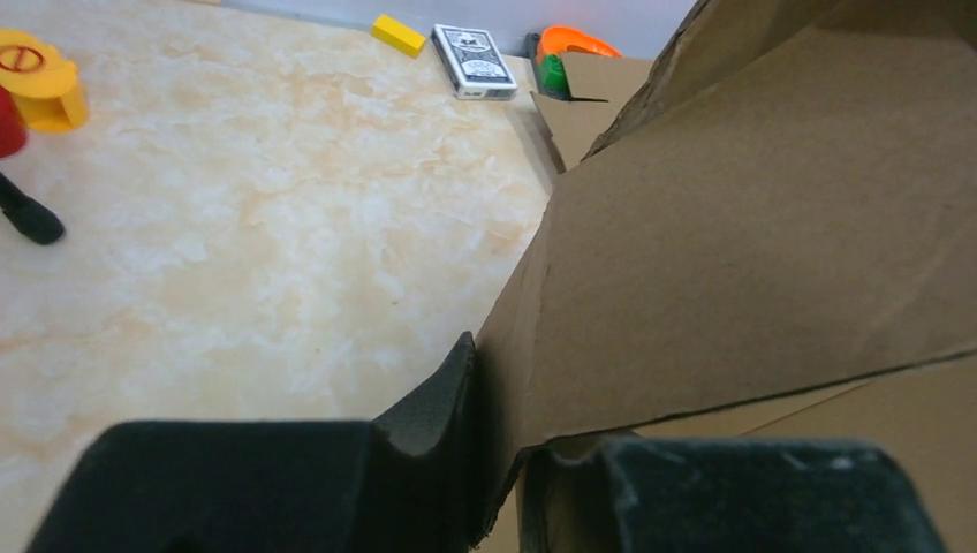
<question>Sideways direction to move the gripper away from the box at pixel (737,300)?</question>
<answer>left</answer>
<question>Using the box at pixel (737,300) as the origin, is the yellow block at pixel (38,75) up or down along the image's vertical axis?</question>
<answer>up</answer>
<question>hey, in this photo is the yellow block at pixel (38,75) on the left or right side of the box at pixel (737,300)?</question>
<answer>left</answer>
<question>To get the box at pixel (737,300) over to the yellow block at pixel (38,75), would it have to move closer to the camera or farther from the camera?</question>
<answer>farther</answer>
